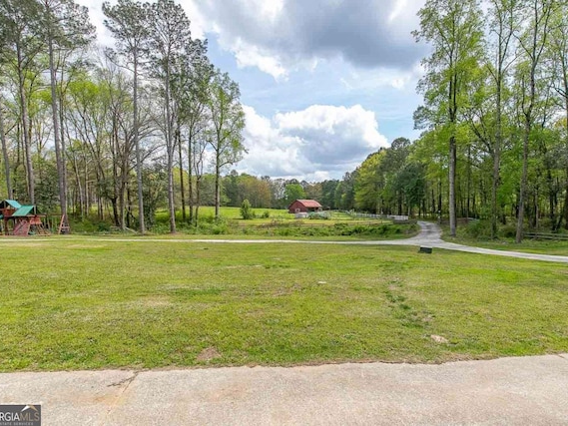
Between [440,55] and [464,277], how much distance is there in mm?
17454

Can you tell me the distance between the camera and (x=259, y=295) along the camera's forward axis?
5445 millimetres

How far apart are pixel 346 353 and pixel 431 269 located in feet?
19.3

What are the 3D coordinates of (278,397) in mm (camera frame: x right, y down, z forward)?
(-47, 1621, 2489)

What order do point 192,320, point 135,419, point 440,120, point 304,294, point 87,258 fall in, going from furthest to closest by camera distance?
point 440,120 > point 87,258 > point 304,294 > point 192,320 > point 135,419

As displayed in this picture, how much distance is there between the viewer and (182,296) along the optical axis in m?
5.28

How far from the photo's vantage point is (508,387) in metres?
2.62

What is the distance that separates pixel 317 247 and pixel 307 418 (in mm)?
11704

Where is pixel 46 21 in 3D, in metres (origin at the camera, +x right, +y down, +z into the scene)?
(-14.05, -11.38, 17.46)

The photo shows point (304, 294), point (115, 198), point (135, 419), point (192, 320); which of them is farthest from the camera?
point (115, 198)

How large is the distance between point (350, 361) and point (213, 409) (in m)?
1.52

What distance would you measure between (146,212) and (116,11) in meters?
17.8

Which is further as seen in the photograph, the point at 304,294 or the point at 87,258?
the point at 87,258

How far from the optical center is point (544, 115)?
21518 mm

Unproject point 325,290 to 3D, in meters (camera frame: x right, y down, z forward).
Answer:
(0.88, 1.61, 5.82)

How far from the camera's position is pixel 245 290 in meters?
5.78

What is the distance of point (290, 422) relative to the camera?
2179mm

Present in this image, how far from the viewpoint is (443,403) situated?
2388mm

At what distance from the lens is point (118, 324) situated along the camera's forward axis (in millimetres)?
3942

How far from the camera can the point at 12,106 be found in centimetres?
2345

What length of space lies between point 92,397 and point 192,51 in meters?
23.0

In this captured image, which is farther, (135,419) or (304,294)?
(304,294)

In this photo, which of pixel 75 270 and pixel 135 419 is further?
pixel 75 270
